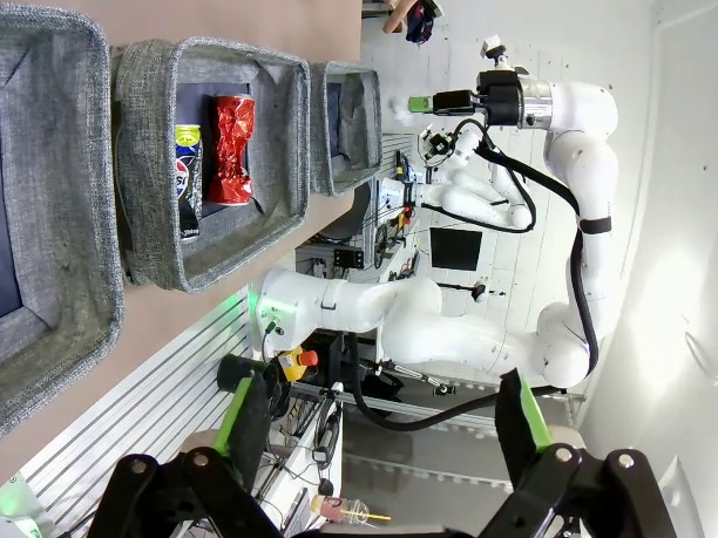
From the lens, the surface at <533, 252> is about 3.45 m away.
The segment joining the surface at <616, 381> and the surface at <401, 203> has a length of 2.53 m.
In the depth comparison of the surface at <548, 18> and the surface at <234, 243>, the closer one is the surface at <234, 243>.
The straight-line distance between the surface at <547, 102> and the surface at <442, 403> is 3.72 m.
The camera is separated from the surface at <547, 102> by 0.59 m.
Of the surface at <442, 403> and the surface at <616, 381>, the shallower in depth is the surface at <616, 381>.
